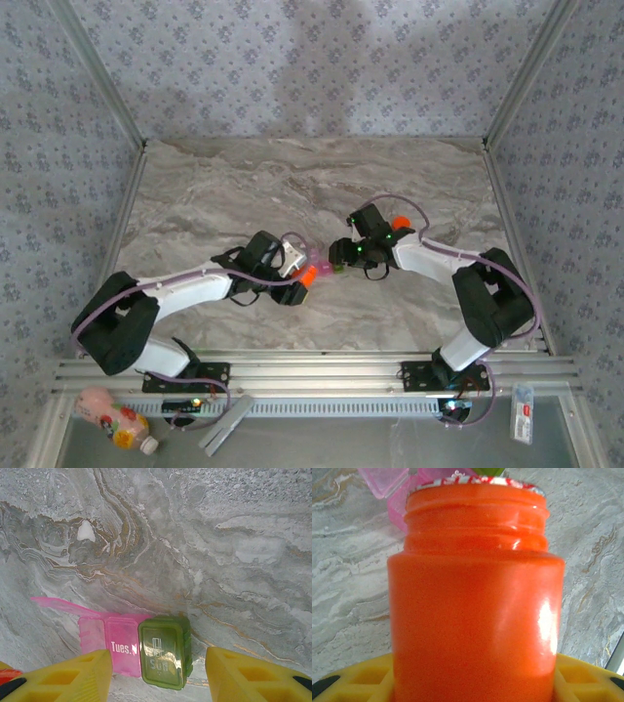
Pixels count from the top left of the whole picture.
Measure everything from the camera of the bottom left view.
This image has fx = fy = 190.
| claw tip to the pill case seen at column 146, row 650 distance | 0.026 metres |
